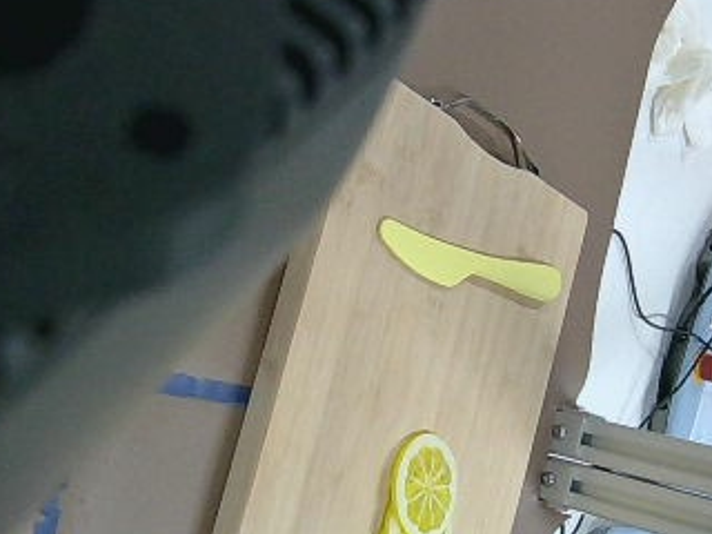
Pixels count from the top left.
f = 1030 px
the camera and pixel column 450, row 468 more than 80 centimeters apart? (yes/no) No
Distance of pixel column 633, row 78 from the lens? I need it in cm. 72.9 centimeters
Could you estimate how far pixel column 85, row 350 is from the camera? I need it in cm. 6.3 centimeters
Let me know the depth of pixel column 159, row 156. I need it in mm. 62 millimeters
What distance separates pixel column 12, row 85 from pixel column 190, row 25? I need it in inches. 0.5 inches
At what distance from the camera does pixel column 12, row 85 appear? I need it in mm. 63 millimeters
